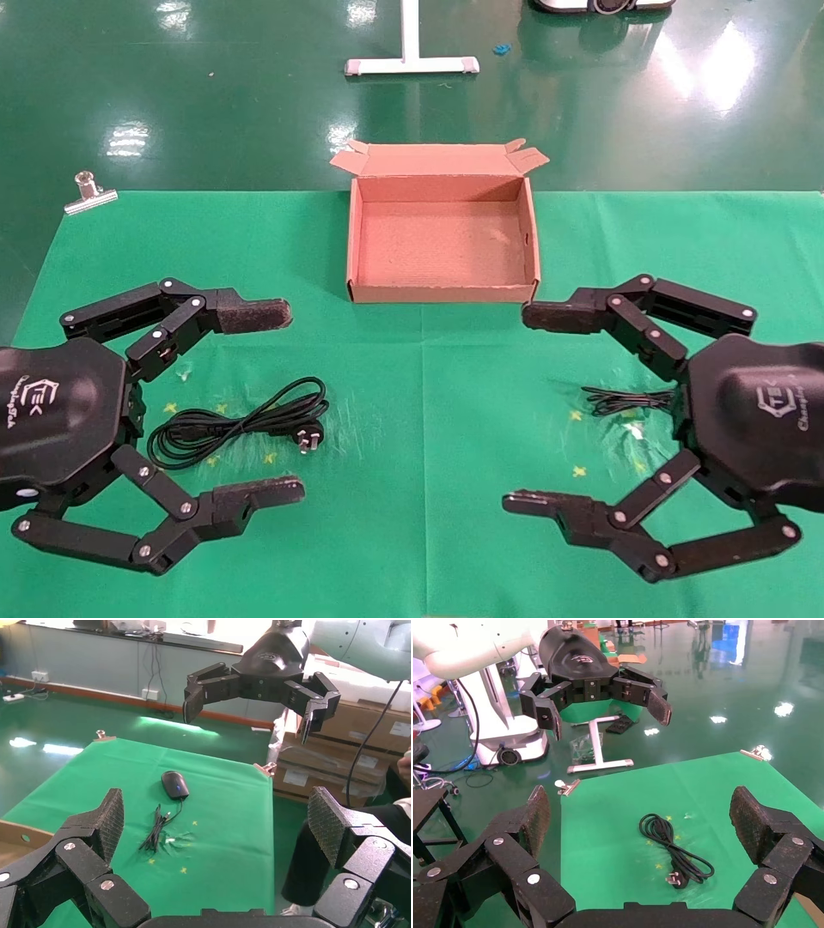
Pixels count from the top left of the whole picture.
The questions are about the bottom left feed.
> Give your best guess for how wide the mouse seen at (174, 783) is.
around 58mm
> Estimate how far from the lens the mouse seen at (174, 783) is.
around 753mm
